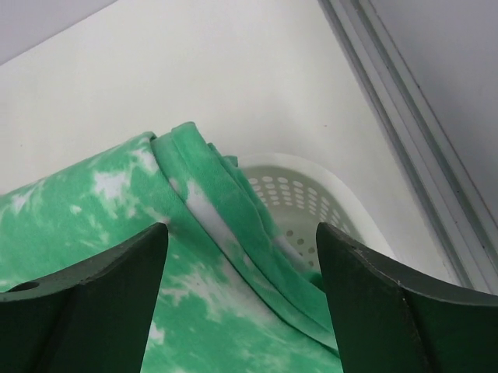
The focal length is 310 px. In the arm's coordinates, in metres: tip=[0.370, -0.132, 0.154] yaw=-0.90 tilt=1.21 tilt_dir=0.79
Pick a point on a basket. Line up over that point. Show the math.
Basket: pixel (303, 196)
Spot straight below the gripper: (241, 230)
Offset right in the picture ~ 0.021 m
Offset up in the picture ~ 0.042 m
Picture right, in the arm's axes = (cos(yaw), sin(yaw)) = (cos(-0.90), sin(-0.90)) = (0.622, -0.783)
Picture up, in the arm's axes = (-sin(yaw), cos(yaw)) = (0.783, 0.622)
Move = offset right * picture right + offset up * picture up = 0.021 * (0.622, -0.783) + 0.042 * (0.783, 0.622) = (0.046, 0.010) m
New position = tip + move = (0.370, -0.132) + (0.046, 0.010) = (0.416, -0.122) m
Length of the move = sqrt(0.046**2 + 0.010**2) = 0.047 m
Lined up to begin with (within 0.02 m)? 0.047 >= 0.02, so no
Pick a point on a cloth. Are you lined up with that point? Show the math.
Cloth: pixel (241, 307)
Spot straight below the gripper: (241, 230)
Offset right in the picture ~ -0.009 m
Offset up in the picture ~ -0.037 m
Picture right, in the arm's axes = (cos(yaw), sin(yaw)) = (cos(-0.90), sin(-0.90)) = (0.622, -0.783)
Picture up, in the arm's axes = (-sin(yaw), cos(yaw)) = (0.783, 0.622)
Move = offset right * picture right + offset up * picture up = -0.009 * (0.622, -0.783) + (-0.037) * (0.783, 0.622) = (-0.035, -0.016) m
New position = tip + move = (0.370, -0.132) + (-0.035, -0.016) = (0.335, -0.148) m
Length of the move = sqrt((-0.035)**2 + (-0.016)**2) = 0.038 m
Lined up (within 0.02 m)? 0.038 >= 0.02, so no
